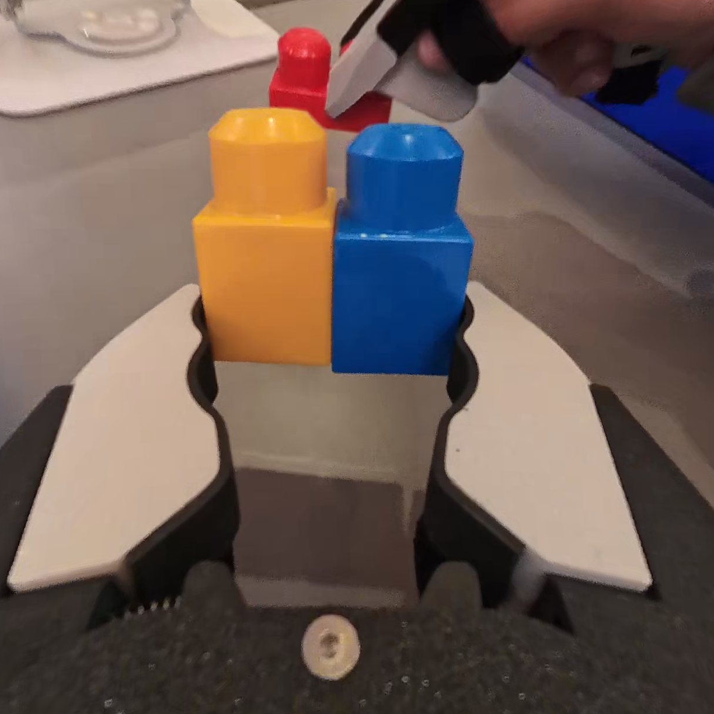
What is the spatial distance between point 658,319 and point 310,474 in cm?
20.0

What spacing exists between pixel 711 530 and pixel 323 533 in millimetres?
130

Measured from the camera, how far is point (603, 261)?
10.77 inches

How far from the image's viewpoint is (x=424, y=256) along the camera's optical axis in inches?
4.09

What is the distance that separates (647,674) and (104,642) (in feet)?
0.19

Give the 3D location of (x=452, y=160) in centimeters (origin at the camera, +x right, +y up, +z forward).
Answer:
(2.0, 4.2, 9.7)

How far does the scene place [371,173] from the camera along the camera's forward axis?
9.8 centimetres

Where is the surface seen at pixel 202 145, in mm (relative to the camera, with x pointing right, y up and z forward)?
(-101, 138, 289)

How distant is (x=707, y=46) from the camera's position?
6.59 inches

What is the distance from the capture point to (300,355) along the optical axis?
4.72 inches

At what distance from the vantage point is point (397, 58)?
188 mm

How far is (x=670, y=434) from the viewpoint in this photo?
21.7 centimetres

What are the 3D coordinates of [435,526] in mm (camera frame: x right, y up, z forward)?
(12, -27, 79)

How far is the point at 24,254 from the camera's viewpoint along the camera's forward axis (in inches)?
8.87

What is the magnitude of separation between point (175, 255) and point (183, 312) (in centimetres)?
14.7

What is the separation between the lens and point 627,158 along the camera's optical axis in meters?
0.34
